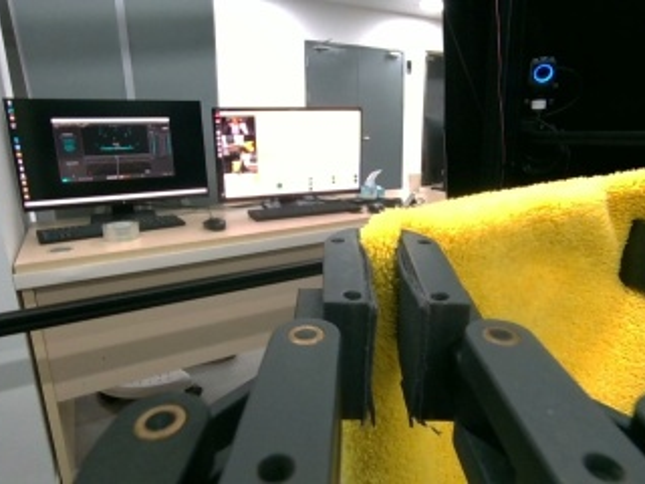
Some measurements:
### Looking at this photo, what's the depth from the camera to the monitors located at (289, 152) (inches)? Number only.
69.4

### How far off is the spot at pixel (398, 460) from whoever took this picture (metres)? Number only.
0.100

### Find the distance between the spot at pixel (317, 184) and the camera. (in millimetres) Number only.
1843

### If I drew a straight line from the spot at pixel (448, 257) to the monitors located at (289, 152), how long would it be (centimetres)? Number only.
168.6

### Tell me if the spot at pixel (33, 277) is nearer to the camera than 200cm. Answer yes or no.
yes

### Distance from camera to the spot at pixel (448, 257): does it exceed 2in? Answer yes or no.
yes

